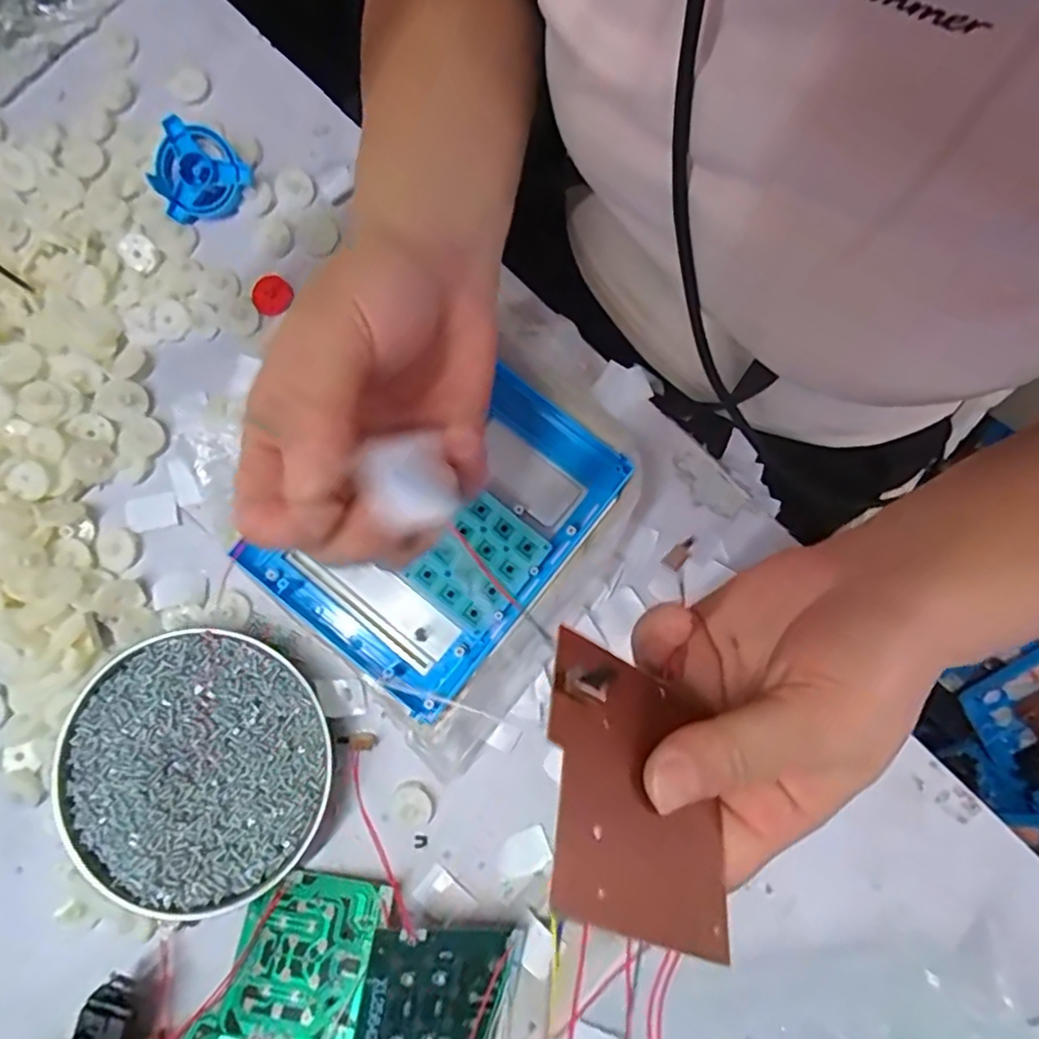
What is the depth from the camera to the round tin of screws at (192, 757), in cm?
33.2
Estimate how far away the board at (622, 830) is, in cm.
18.0
